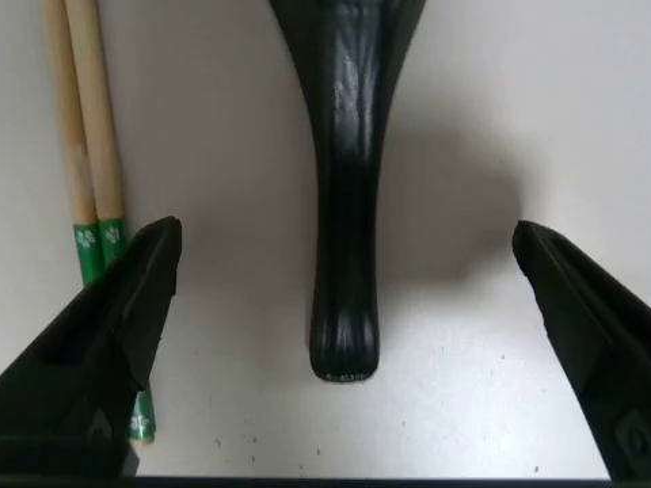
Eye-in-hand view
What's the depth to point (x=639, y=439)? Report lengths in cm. I'd estimate 7.6 centimeters.
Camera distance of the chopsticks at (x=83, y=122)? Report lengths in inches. It's 5.2 inches away.
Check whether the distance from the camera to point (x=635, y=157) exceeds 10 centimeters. yes
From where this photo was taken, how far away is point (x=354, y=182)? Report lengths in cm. It's 12.1 centimeters away.
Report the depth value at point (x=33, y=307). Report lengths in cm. About 14.2 centimeters from the camera.
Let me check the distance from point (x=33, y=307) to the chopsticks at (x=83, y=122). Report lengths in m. Roughly 0.062 meters in a straight line.
